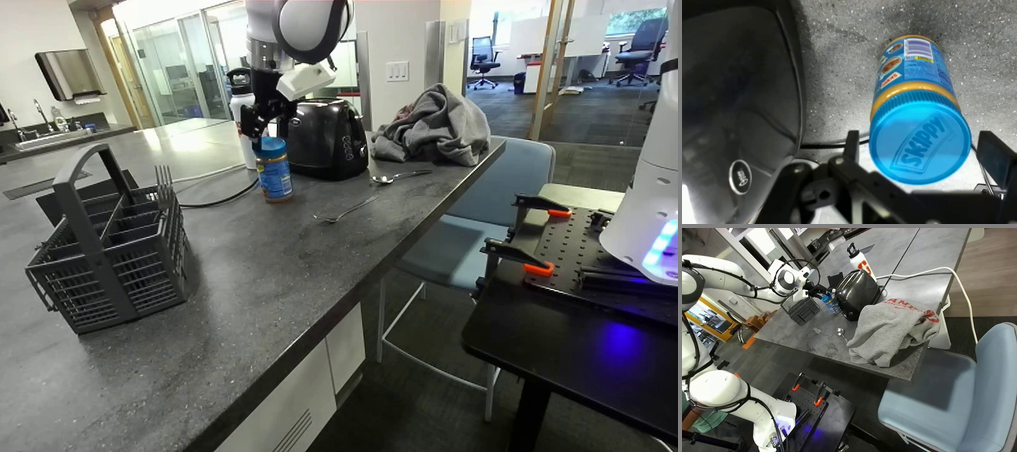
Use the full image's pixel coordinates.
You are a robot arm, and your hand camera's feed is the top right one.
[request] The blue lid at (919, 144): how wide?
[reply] 2.7 inches.
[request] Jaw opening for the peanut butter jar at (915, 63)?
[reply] 2.7 inches.
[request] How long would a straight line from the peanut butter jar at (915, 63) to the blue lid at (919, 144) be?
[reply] 2.8 inches.
